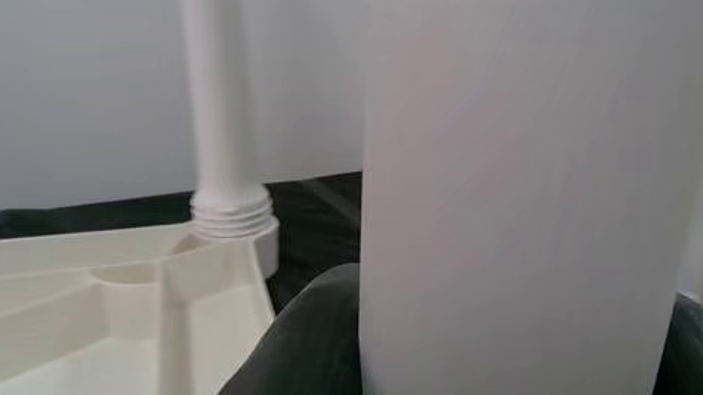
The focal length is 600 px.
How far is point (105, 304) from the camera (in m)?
0.352
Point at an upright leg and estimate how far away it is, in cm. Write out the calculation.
Location: (551, 215)
Edge pixels: (363, 235), (684, 246)
Apparent span = √((684 - 363)² + (246 - 235)²) = 321 px
Actual span ≈ 3.2 cm
Distance from the camera = focal length × actual span / apparent span = 600 × 3.2 / 321 = 6.0 cm
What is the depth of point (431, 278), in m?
0.057
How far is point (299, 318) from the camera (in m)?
0.067
